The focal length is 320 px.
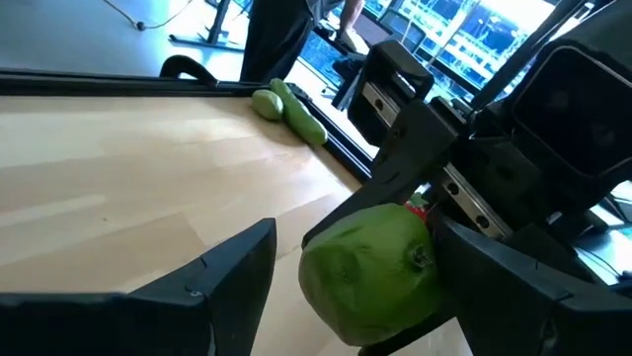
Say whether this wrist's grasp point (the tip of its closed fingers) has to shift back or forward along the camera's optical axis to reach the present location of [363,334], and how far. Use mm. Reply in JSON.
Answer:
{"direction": "back", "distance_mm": 17}

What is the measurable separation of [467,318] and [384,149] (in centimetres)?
9.4

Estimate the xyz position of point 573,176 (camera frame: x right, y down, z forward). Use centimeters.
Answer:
(10.2, -0.2, 12.7)

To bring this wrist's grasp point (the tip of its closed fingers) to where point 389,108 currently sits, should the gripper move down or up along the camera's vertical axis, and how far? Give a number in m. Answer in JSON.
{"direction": "up", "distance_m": 0.057}

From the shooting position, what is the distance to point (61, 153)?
0.989ft

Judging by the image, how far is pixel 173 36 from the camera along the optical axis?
109.43 inches

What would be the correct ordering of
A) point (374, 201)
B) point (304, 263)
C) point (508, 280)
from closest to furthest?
point (508, 280)
point (304, 263)
point (374, 201)

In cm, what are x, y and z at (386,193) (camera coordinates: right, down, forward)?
(2.8, 0.5, 13.3)

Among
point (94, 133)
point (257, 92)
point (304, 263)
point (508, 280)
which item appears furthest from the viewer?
point (257, 92)

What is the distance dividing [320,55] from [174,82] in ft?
11.097

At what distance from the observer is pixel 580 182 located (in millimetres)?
127

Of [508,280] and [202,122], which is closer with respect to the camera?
[508,280]

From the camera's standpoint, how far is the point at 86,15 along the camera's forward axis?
228.8cm

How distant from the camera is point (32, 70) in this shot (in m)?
0.336

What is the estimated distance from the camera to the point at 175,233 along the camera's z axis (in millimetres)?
301

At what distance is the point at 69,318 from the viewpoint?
0.115ft

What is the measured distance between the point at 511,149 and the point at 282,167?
36.3cm

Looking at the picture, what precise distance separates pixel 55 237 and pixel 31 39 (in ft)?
7.442

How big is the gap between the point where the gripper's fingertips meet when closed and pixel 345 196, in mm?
394

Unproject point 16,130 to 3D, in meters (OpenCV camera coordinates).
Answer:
(-0.282, -0.048, 0.295)

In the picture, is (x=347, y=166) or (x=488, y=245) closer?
(x=488, y=245)

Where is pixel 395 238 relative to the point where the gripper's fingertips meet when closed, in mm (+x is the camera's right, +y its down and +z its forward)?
(12, -2, -16)

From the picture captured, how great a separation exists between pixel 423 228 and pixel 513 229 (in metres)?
0.066

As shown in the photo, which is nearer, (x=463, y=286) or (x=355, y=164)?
(x=463, y=286)

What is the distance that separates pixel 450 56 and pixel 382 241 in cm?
340.2

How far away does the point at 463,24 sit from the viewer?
2.895 meters

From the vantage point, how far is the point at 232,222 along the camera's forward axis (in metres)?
0.347
